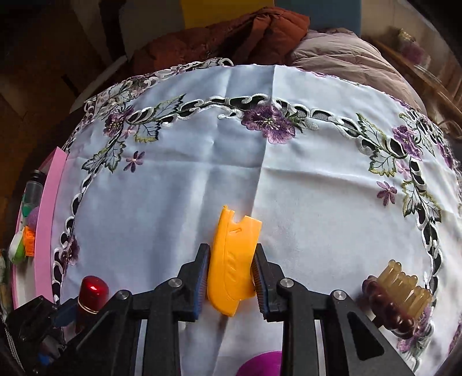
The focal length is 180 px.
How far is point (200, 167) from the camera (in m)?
0.159
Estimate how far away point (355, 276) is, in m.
0.105
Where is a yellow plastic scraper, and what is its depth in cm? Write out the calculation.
Location: (230, 285)
Edge pixels: (210, 259), (251, 263)
Apparent size = √((251 - 210)² + (263 - 259)²) = 41 px
Actual size ≈ 2.4 cm
Depth = focal length · actual size / apparent size = 180 · 2.4 / 41 = 10.5 cm
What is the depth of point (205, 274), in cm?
9.4
